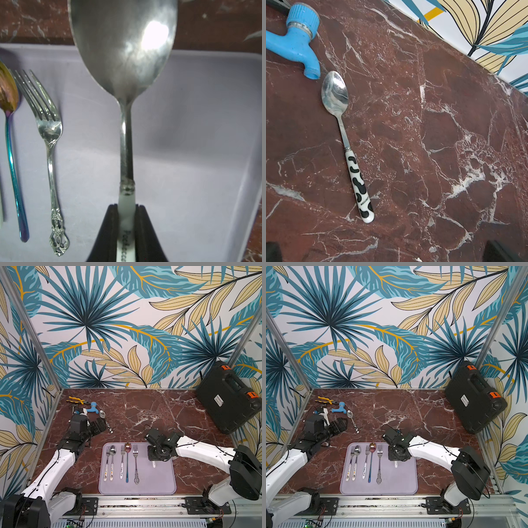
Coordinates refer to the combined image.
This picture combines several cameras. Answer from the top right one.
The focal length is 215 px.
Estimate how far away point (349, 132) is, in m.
0.286
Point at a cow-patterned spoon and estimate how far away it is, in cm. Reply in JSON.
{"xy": [342, 123], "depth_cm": 28.2}
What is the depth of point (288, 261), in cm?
20.6
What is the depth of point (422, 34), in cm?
44.7
